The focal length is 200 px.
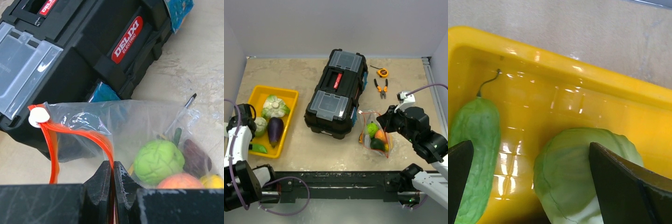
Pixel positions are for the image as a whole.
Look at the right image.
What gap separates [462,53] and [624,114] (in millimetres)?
182

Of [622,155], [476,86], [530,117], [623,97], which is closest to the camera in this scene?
[622,155]

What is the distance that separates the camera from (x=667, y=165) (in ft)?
0.904

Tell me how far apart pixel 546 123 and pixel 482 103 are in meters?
0.075

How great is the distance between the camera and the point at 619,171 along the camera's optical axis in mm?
95

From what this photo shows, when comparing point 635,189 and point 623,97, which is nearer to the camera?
point 635,189

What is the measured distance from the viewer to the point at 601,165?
12.0 centimetres

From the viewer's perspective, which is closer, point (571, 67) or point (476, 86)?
point (571, 67)

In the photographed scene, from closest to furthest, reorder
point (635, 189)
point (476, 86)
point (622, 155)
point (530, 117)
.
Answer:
point (635, 189) < point (622, 155) < point (476, 86) < point (530, 117)

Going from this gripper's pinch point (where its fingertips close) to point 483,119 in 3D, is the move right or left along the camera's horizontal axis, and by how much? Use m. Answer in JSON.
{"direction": "left", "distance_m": 0.037}

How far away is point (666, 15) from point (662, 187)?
0.227 metres

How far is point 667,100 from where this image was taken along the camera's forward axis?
17.6 centimetres

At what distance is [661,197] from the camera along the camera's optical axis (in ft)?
0.211

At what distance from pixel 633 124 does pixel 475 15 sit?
0.205 metres

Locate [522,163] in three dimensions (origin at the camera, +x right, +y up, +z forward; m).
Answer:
(-0.041, -0.054, 0.210)

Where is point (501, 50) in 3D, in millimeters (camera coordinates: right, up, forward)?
(-39, 40, 129)

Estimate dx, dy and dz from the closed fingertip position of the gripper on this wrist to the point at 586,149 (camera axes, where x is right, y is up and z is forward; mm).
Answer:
(42, -3, 5)

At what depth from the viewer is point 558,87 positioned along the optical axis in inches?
8.20

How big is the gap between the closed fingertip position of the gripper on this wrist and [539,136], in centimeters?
6.4

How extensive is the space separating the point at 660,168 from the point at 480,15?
0.275 metres

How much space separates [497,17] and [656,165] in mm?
255

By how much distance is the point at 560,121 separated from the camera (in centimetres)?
21.6

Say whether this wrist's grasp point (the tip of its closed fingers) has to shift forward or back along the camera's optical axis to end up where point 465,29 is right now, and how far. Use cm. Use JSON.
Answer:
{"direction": "back", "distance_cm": 2.7}

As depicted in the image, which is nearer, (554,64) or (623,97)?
(554,64)

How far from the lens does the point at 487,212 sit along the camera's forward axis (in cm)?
20.7

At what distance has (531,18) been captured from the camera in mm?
188

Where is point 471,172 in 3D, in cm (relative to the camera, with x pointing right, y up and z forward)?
(-6.9, -4.8, 15.1)
